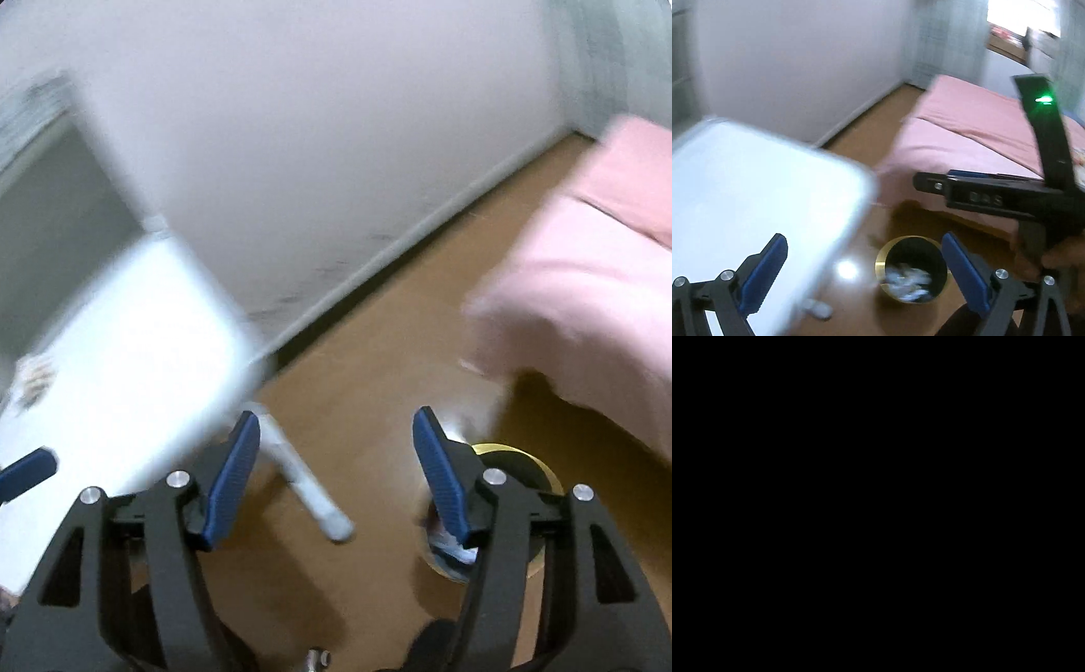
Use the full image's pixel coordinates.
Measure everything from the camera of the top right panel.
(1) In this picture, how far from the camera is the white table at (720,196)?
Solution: About 183 millimeters.
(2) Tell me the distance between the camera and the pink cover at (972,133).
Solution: That's 883 millimeters.
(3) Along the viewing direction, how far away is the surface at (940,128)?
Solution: 864 millimeters.
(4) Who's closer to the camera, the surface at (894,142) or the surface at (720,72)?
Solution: The surface at (720,72) is closest.
